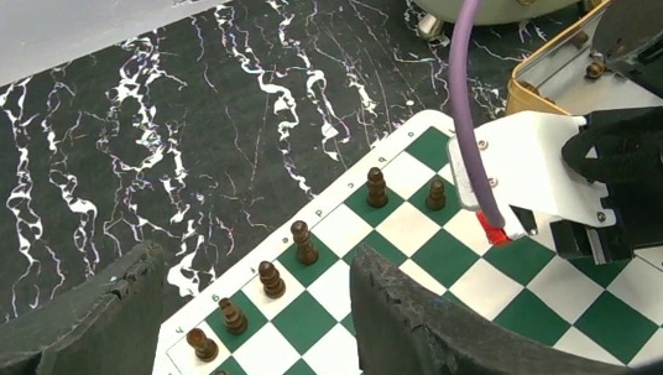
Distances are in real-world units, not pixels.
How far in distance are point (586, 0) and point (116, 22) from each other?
51.2 cm

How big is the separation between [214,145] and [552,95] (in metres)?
0.306

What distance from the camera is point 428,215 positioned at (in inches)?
17.24

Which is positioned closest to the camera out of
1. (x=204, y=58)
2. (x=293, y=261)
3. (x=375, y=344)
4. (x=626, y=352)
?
(x=375, y=344)

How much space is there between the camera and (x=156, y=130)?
53.0 cm

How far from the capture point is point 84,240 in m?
0.459

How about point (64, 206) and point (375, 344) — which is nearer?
point (375, 344)

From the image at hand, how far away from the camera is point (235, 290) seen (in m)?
0.416

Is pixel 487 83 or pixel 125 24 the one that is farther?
pixel 125 24

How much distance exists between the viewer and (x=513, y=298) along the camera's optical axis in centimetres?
39.1

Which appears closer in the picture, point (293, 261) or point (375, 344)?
point (375, 344)

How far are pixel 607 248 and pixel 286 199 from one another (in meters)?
0.249

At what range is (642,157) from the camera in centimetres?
28.3

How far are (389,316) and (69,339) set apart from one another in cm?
5.7

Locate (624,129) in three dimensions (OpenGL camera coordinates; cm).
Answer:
(15.2, 3.1, -30.1)

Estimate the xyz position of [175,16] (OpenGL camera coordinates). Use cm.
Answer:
(-19.2, 20.9, -63.7)

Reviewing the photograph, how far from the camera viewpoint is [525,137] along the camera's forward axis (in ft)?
0.903

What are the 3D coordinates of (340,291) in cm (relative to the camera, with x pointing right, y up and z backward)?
(0.6, -7.8, -40.7)

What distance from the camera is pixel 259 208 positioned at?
0.459m

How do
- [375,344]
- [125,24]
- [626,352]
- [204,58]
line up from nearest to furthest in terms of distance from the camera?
[375,344], [626,352], [204,58], [125,24]

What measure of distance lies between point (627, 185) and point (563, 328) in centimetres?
12.6

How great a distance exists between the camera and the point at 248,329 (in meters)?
0.396

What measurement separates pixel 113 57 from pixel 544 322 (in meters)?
0.524
